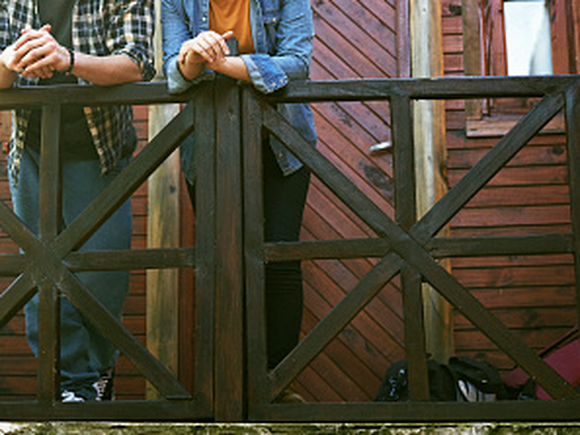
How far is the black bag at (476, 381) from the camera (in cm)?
467.6
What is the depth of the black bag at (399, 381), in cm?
455.9
